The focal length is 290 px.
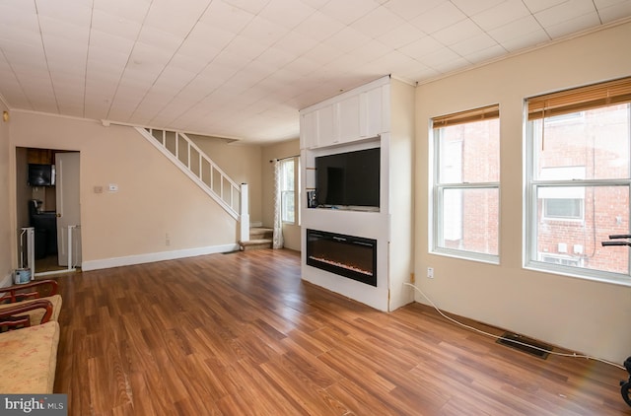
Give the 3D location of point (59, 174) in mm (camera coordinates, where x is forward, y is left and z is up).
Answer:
(5340, 4691, 606)

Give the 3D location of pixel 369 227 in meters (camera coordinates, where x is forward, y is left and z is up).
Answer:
(3.57, -0.66, -0.24)

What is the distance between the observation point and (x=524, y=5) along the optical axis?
2.10m

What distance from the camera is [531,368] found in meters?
2.30

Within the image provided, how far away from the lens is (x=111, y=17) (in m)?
2.20

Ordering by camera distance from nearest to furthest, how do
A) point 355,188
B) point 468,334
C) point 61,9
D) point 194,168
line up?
point 61,9
point 468,334
point 355,188
point 194,168

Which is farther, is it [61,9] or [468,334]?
[468,334]

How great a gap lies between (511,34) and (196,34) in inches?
105

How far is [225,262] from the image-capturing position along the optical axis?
5.80 m

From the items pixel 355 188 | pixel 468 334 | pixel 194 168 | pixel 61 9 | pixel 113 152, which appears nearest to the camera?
pixel 61 9

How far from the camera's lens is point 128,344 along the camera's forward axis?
266 cm

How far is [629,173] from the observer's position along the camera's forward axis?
2.34m

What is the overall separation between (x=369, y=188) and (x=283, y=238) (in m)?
4.12

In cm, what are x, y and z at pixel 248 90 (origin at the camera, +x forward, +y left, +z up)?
(374, 86, 151)

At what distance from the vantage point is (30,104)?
14.2 ft

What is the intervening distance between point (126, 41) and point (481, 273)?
4060mm

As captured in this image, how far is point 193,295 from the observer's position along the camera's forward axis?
3973 mm

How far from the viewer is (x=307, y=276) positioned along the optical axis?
4.56 meters

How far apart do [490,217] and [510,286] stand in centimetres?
72

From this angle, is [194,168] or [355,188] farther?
[194,168]

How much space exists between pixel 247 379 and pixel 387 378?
3.43ft

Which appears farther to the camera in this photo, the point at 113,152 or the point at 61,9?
the point at 113,152

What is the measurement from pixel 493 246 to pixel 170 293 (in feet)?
13.5
